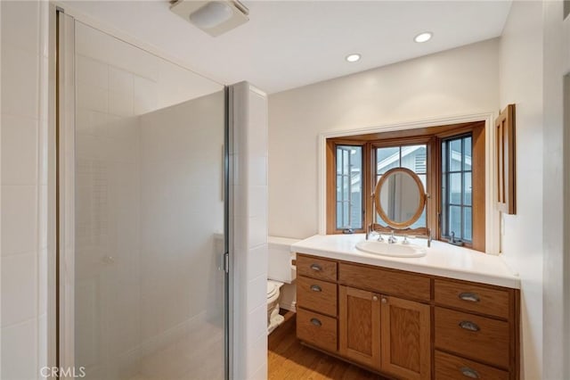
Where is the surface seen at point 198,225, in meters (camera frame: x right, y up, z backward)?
(-0.42, -0.17, -1.19)

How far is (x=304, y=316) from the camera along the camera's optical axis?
6.63ft

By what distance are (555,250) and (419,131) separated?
1.56 m

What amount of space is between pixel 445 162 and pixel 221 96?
1950 millimetres

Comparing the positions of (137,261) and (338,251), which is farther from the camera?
(338,251)

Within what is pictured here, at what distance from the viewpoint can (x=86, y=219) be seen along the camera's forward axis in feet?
2.74

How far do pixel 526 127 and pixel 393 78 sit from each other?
4.01ft

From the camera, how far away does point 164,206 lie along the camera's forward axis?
3.53 ft

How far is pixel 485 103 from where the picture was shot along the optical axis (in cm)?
177

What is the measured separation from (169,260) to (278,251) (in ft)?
4.73

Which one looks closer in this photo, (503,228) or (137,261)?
(137,261)

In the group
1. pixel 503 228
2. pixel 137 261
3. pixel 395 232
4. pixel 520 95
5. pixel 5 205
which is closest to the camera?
pixel 5 205

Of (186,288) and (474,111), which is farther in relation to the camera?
(474,111)

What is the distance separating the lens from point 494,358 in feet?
4.47

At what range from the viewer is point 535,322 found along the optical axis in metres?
1.00

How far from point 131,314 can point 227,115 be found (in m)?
0.95

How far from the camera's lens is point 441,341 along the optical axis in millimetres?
1512

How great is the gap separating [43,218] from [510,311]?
199cm

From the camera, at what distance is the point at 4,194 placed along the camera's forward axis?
0.49 meters

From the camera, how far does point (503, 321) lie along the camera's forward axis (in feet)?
4.41

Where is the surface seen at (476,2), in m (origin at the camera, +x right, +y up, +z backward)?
(1.10, 1.07, -1.42)

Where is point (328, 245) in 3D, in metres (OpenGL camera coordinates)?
(0.35, -0.45, -2.04)

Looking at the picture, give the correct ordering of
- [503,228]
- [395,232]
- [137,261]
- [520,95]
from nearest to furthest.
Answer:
[137,261] < [520,95] < [503,228] < [395,232]
